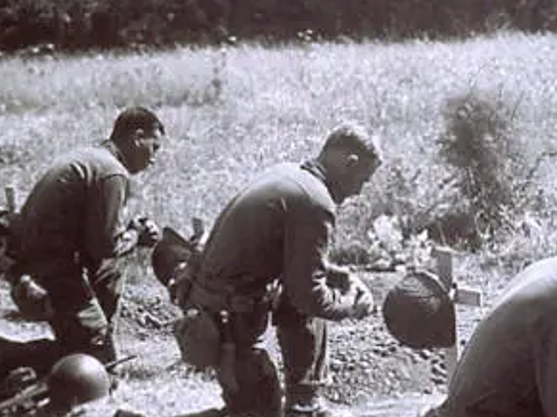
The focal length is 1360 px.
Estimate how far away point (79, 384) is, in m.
7.387
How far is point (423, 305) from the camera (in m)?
5.445
